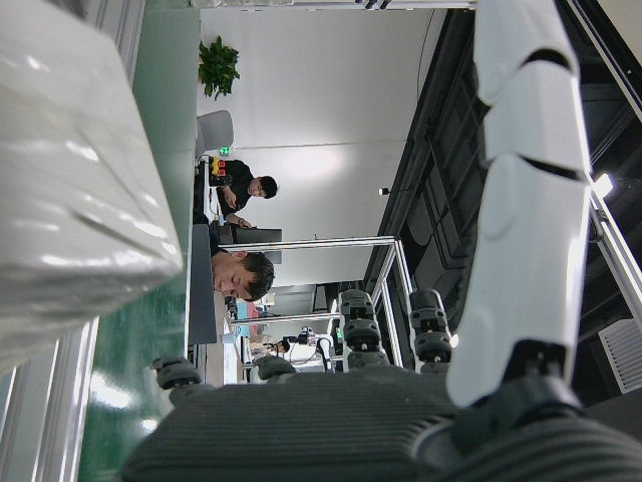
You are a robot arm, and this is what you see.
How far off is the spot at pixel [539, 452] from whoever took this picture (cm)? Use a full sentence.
Looking through the camera, the spot at pixel [539, 452] is about 6.9 centimeters away.
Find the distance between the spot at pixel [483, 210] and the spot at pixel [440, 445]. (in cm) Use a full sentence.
The segment joining the spot at pixel [483, 210] and the spot at pixel [440, 445] has a length of 5.6 centimeters.
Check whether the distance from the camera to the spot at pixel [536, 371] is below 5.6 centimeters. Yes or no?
no
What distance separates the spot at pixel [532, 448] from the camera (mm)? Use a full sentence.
Measured from the camera, the spot at pixel [532, 448] is 70 millimeters away.
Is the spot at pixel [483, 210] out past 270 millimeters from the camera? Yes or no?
no
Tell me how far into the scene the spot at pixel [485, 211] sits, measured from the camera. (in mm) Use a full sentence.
The z-distance from the camera to the spot at pixel [485, 211] is 111 millimeters.
